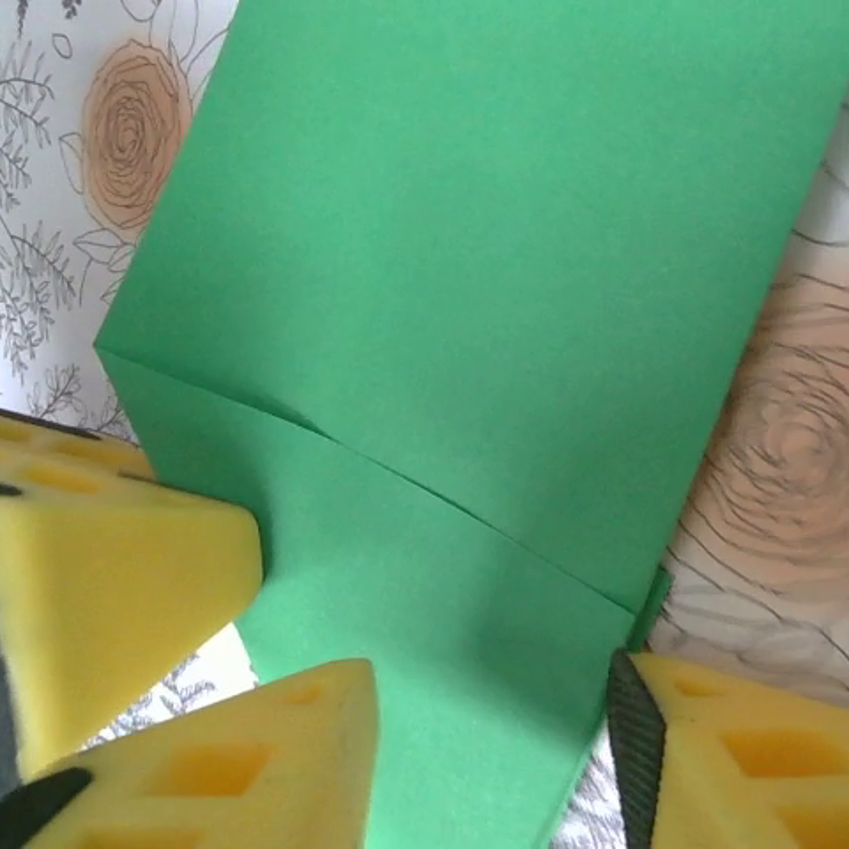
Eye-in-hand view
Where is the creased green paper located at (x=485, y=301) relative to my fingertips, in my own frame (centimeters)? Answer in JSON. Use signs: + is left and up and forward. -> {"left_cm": 0.2, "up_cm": 4.6, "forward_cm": 2.6}
